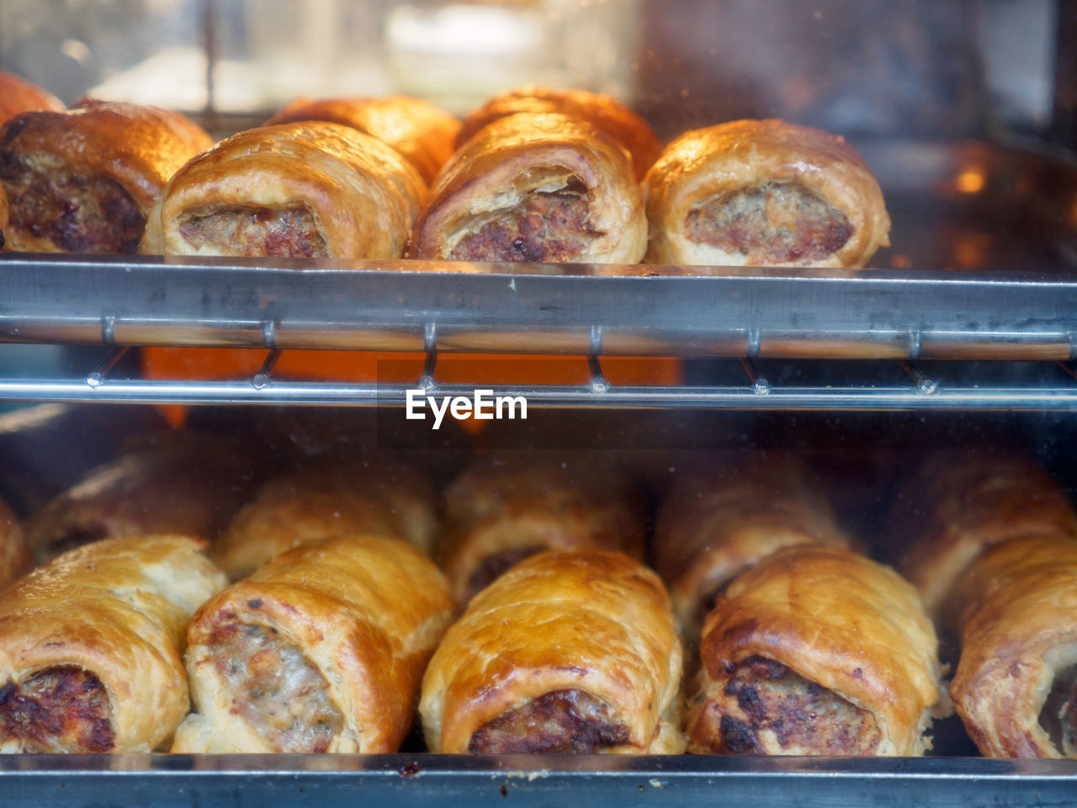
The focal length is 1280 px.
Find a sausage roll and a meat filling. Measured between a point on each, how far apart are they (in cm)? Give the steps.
Sausage roll: at (289, 197), depth ~ 29.1 cm
Meat filling: at (792, 714), depth ~ 29.2 cm
Gap across the image ~ 16.4 cm
Depth gap = 29.2 - 29.1 = 0.1 cm
Straight-line distance = sqrt(gap across the image**2 + depth gap**2) = sqrt(16.4**2 + 0.1**2) = 16.4 cm
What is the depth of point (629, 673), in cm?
28.5
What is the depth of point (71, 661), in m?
0.28
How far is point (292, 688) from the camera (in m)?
0.29
